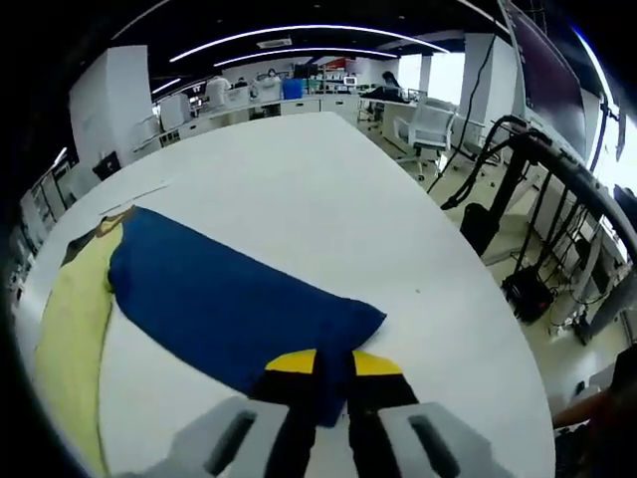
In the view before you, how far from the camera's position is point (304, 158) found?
333 millimetres

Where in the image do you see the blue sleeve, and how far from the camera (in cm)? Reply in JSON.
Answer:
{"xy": [219, 295], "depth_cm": 14.2}

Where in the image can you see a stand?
[514,182]

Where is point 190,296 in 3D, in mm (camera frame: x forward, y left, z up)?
(141, 112, -35)

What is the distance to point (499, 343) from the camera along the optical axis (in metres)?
0.105

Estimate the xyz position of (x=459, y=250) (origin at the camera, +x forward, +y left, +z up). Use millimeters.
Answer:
(173, -125, 3)

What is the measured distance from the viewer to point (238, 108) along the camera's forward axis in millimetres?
1613

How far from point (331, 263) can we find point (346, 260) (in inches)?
0.48

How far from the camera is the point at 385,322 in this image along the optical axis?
130mm

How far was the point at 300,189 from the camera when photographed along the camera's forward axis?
251 mm

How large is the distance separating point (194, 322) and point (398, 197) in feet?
0.798

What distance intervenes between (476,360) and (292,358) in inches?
4.65

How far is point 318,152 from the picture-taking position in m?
0.354

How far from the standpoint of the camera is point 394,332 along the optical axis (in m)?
0.124

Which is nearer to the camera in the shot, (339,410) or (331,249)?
(339,410)

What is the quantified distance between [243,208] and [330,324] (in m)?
0.174

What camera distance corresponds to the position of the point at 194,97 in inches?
118.56

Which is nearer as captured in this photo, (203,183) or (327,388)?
(327,388)
